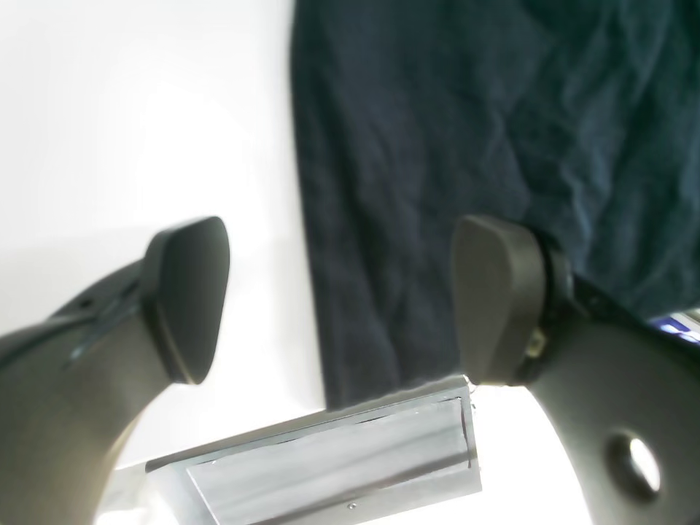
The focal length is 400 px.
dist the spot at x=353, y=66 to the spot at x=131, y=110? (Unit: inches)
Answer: Approximately 2.6 inches
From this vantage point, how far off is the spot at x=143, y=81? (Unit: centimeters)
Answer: Approximately 11.2 centimeters
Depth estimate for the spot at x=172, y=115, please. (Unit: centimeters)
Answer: Approximately 11.6 centimeters
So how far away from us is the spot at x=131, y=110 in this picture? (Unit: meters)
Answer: Approximately 0.115 meters
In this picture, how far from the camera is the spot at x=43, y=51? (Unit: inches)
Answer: Approximately 4.3 inches
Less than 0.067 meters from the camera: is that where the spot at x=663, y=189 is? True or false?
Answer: False
